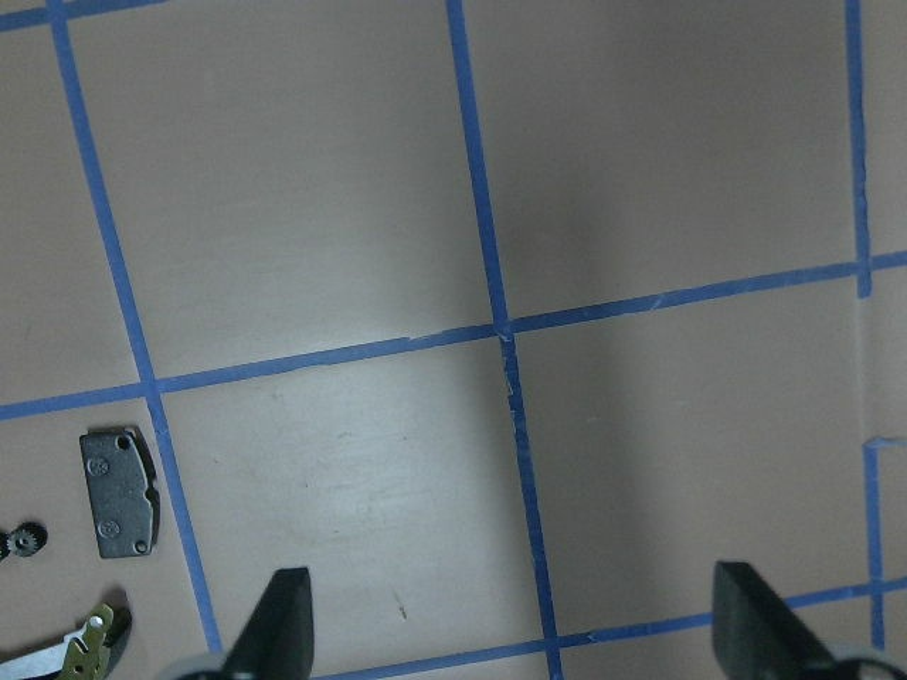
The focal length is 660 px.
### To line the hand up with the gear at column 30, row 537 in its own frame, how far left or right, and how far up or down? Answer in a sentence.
The gripper should go 0.306 m to the left and 0.108 m down.

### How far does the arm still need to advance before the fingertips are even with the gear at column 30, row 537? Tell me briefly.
0.274 m from the fingertips.

